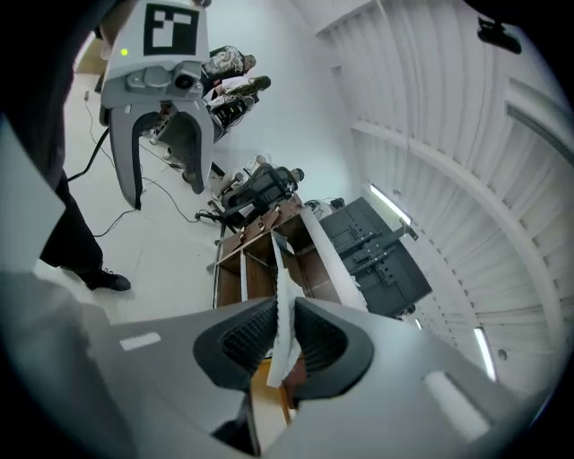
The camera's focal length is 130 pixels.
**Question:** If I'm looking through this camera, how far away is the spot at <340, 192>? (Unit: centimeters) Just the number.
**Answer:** 337.8

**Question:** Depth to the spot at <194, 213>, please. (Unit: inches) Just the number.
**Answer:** 55.0

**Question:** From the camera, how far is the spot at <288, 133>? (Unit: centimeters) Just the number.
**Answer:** 216.6

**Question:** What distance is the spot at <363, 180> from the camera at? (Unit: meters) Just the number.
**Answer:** 3.347

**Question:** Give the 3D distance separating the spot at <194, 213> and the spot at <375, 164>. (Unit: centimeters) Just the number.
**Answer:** 346.3

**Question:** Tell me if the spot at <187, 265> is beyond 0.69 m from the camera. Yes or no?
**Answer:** yes

